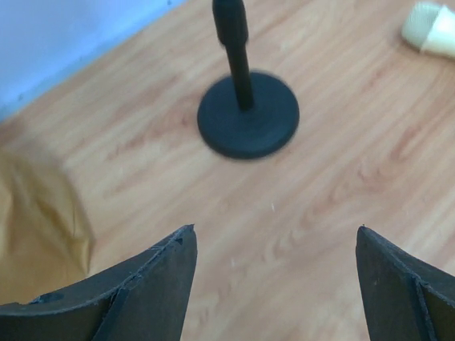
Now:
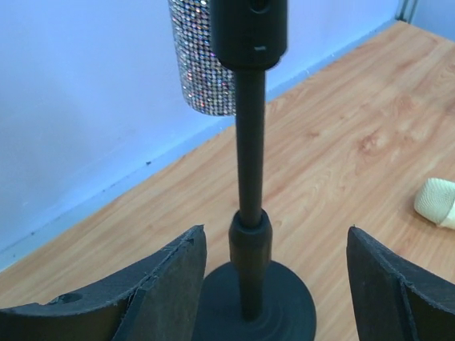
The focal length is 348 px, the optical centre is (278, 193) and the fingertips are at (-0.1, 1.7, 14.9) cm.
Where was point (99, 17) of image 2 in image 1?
out of view
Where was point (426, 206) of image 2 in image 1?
[410, 31]
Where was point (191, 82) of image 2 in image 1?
out of view
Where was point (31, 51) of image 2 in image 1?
out of view
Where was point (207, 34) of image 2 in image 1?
out of view
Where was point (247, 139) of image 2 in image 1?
out of view
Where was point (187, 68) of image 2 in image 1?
out of view
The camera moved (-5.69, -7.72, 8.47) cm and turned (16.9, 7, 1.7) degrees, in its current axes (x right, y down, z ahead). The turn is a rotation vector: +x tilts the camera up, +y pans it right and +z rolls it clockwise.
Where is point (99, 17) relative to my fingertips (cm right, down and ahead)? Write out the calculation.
Same point in image 1: out of view, so can't triangulate
Depth ≈ 29.3 cm
Right of the camera ≈ -15.3 cm
Down from the camera ≈ -15.1 cm
From the fingertips = (right, down, depth) − fingertips = (-15.3, -15.1, 29.3) − (-0.1, 1.7, 14.9) = (-15.2, -16.8, 14.4) cm
If I closed now, would that point be between the fingertips? no
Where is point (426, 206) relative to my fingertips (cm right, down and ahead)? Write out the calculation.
Same point in image 1: (410, 31)
Lens distortion: small
Corrected for the turn = (410, 31) rotated by (-16.9, -7, -1.7) degrees = (351, 144)
Parallax in x = 351 − 426 = -75 px
Pixels from centre = 351 − 278 = 73 px
Depth = (focal length × move right − pixels from centre × move ahead) ÷ parallax = (348 × (-5.69) − 73 × 8.47) ÷ (-75) = (-1980.12 − 618.31) ÷ (-75) = -2598.43 ÷ (-75) = 34.6 cm
Right of the camera = (x − centre x) × depth ÷ focal length = (426 − 278) × 34.6 ÷ 348 = 14.7 cm
Down from the camera = (y − centre y) × depth ÷ focal length = (206 − 193) × 34.6 ÷ 348 = 1.3 cm
From the fingertips = (right, down, depth) − fingertips = (14.7, 1.3, 34.6) − (-0.1, 1.7, 14.9) = (14.8, -0.4, 19.7) cm
If I closed now, would that point be between the fingertips? no
